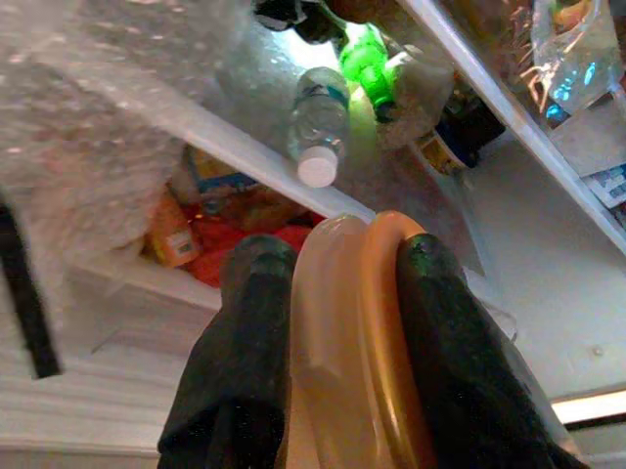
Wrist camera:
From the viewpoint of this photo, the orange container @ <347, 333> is 7 centimeters away.
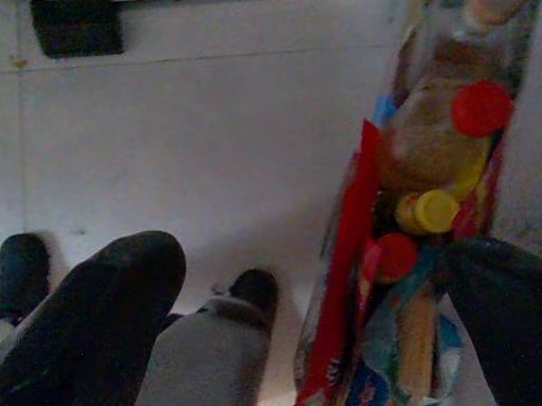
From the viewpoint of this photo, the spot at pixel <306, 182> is 61 centimeters away.
